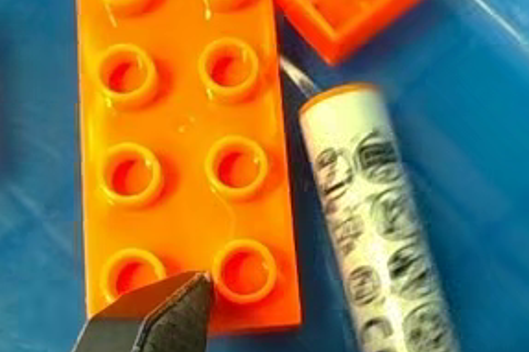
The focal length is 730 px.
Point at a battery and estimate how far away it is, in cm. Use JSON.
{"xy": [397, 305], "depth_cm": 11.2}
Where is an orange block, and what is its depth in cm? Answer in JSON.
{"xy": [185, 159], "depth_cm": 11.1}
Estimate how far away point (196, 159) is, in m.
0.112
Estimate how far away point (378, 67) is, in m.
0.132
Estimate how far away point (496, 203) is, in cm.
12.9
